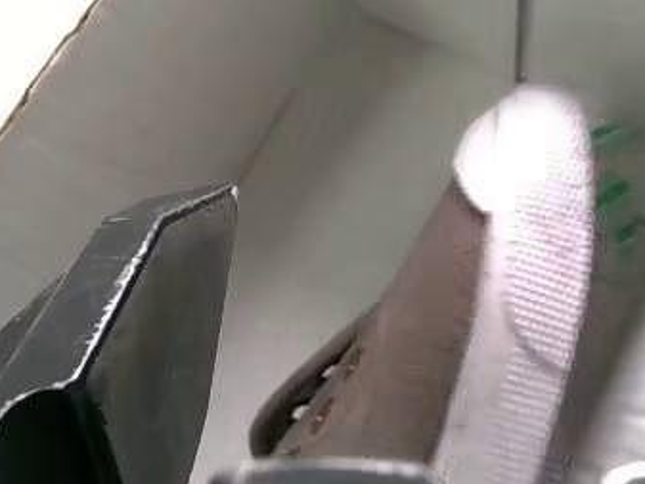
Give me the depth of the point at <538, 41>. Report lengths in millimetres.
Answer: 203 millimetres.
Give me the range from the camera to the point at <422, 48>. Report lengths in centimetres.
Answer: 24.2 centimetres.
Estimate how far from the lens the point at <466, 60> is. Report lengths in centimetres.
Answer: 23.8 centimetres.
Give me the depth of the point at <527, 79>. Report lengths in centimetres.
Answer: 22.6 centimetres.
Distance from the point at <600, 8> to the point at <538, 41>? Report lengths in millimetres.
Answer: 30 millimetres.
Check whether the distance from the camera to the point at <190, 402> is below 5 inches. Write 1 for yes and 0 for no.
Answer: 1
